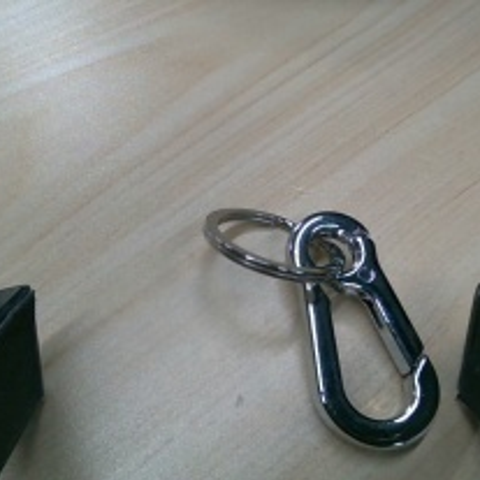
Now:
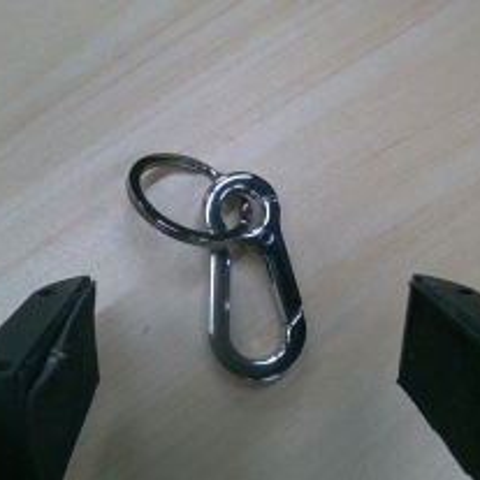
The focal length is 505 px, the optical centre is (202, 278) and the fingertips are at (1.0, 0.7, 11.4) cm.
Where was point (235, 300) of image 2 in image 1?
[342, 354]
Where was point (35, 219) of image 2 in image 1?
[104, 288]
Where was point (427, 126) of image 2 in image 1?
out of view
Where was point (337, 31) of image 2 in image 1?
[390, 91]
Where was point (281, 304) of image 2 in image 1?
[399, 351]
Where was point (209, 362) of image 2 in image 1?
[323, 432]
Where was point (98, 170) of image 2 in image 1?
[168, 235]
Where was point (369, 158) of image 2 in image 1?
[456, 197]
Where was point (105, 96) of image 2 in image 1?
[168, 168]
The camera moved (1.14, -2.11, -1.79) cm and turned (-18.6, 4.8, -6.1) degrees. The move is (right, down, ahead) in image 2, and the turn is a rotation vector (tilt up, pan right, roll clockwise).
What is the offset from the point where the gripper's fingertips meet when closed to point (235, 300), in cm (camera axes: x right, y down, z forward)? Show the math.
In image 1: (342, 354)
Lens distortion: small
Without the rotation = (342, 354) rotated by (18.6, -4.8, 6.1) degrees = (297, 201)
Parallax in y = 201 − 300 = -99 px
Pixels from centre = 201 − 278 = -77 px
Depth = (focal length × move down − pixels from centre × move ahead) ÷ parallax = (505 × (-2.11) − (-77) × (-1.79)) ÷ (-99) = (-1065.55 − 137.83) ÷ (-99) = -1203.38 ÷ (-99) = 12.2 cm
Right of the camera = (x − centre x) × depth ÷ focal length = (235 − 202) × 12.2 ÷ 505 = 0.8 cm
Down from the camera = (y − centre y) × depth ÷ focal length = (300 − 278) × 12.2 ÷ 505 = 0.5 cm
From the fingertips = (right, down, depth) − fingertips = (0.8, 0.5, 12.2) − (1.0, 0.7, 11.4) = (-0.2, -0.2, 0.8) cm
Between the fingers? maybe
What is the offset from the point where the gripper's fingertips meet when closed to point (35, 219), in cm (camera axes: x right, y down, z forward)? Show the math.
In image 1: (104, 288)
Lens distortion: small
Without the rotation = (104, 288) rotated by (18.6, -4.8, 6.1) degrees = (61, 104)
Parallax in y = 104 − 219 = -115 px
Pixels from centre = 104 − 278 = -174 px
Depth = (focal length × move down − pixels from centre × move ahead) ÷ parallax = (505 × (-2.11) − (-174) × (-1.79)) ÷ (-115) = (-1065.55 − 311.46) ÷ (-115) = -1377.01 ÷ (-115) = 12.0 cm
Right of the camera = (x − centre x) × depth ÷ focal length = (35 − 202) × 12.0 ÷ 505 = -4.0 cm
Down from the camera = (y − centre y) × depth ÷ focal length = (219 − 278) × 12.0 ÷ 505 = -1.4 cm
From the fingertips = (right, down, depth) − fingertips = (-4.0, -1.4, 12.0) − (1.0, 0.7, 11.4) = (-5.0, -2.1, 0.6) cm
Between the fingers? no
